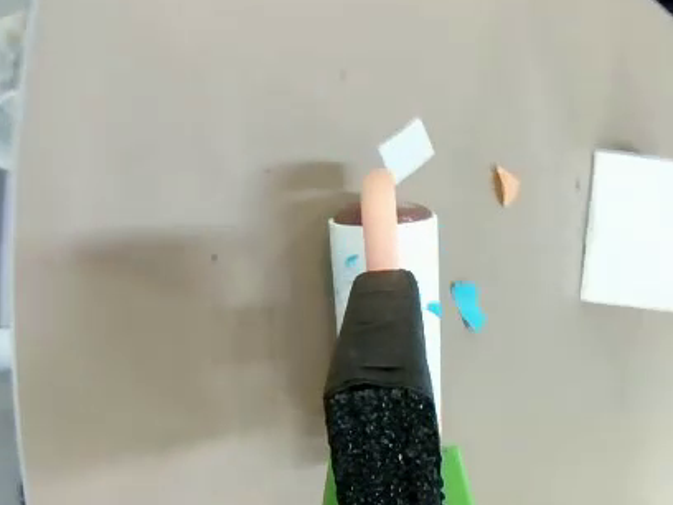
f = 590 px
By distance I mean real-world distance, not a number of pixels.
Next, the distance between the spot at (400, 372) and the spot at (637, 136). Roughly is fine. ~40 centimeters
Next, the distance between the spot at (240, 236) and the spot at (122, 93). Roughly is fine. ~7 centimeters
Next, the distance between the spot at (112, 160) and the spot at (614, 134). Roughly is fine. ~34 centimeters
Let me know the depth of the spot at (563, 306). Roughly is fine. ~38 centimeters
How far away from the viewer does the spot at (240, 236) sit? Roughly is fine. ~23 centimeters
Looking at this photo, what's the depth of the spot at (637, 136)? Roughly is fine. ~41 centimeters
